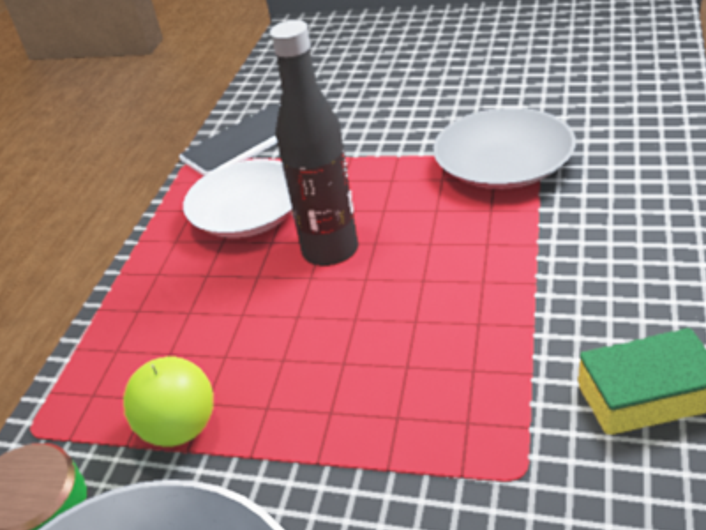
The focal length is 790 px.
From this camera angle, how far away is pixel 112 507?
18.70 inches

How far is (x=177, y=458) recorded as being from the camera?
62.9cm

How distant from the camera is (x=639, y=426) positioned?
59.6 centimetres

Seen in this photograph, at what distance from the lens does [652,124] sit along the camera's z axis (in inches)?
35.73

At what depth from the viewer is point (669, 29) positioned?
1.07 metres

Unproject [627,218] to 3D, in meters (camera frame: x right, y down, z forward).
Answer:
(0.264, -0.044, 0.789)

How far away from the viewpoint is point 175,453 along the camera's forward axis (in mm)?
633

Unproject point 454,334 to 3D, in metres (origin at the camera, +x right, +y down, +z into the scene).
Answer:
(0.088, 0.061, 0.694)

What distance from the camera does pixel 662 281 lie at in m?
0.71

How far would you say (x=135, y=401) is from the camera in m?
0.60

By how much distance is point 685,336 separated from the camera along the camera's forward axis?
617mm

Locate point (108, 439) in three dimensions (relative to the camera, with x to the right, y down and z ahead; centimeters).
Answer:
(-20.7, 14.7, 65.0)
